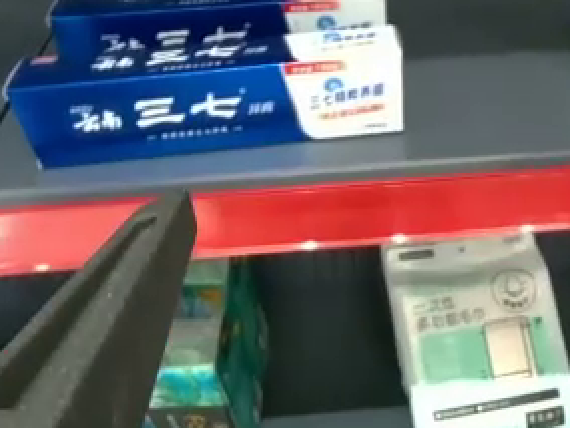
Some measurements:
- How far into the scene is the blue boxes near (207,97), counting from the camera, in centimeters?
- Maybe 40.4 cm.
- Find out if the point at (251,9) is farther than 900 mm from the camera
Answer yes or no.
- no
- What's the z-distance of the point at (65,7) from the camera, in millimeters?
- I'd estimate 493 mm.
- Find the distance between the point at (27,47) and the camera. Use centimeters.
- 58.8 cm.
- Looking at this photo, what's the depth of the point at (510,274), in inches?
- Roughly 27.8 in from the viewpoint.
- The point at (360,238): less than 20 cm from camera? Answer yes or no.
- no
